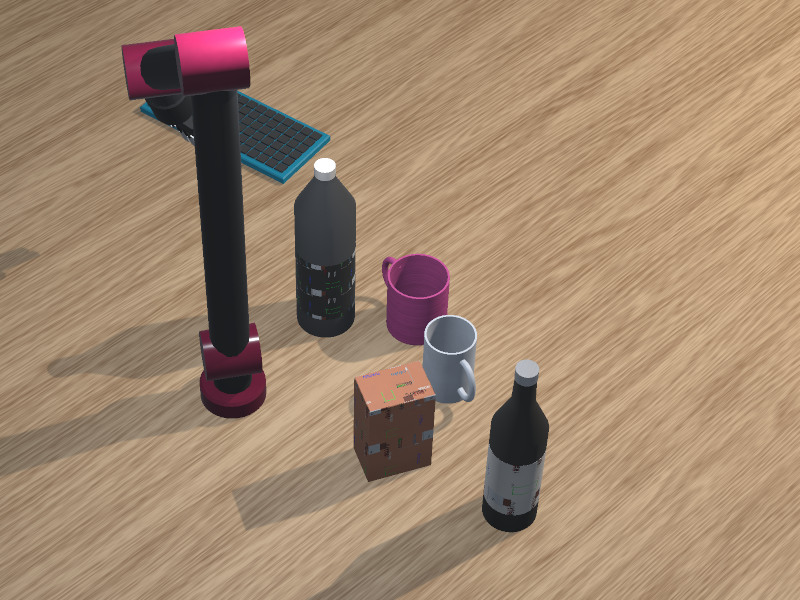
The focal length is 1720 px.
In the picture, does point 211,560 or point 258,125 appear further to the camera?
point 258,125

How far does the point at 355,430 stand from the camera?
7.866ft

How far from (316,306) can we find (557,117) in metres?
0.64

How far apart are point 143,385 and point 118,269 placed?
239mm

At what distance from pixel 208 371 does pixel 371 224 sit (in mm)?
466

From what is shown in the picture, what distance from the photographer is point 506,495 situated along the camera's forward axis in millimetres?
2289

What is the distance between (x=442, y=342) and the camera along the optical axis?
2.51 metres

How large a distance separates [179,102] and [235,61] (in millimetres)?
362

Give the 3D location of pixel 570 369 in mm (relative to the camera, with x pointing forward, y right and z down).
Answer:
(2549, 252, 103)

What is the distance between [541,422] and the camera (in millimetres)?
2213

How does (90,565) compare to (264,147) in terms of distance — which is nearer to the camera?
(90,565)

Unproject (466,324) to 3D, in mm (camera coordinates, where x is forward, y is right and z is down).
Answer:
(2465, 95, 35)

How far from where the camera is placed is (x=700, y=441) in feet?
8.08

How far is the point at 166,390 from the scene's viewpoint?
98.44 inches

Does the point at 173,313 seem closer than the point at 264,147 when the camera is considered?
Yes

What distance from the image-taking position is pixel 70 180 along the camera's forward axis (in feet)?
9.15

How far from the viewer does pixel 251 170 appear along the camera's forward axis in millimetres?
2818
